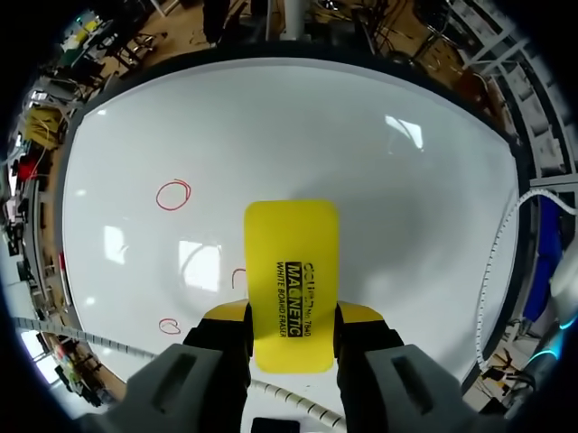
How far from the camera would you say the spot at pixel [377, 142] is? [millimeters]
153
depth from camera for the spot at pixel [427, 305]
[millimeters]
155
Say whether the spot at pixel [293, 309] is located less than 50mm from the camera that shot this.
no
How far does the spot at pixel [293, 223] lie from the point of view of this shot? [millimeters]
89
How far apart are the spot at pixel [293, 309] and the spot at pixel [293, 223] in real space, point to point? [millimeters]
43
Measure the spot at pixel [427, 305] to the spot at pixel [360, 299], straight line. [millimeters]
88
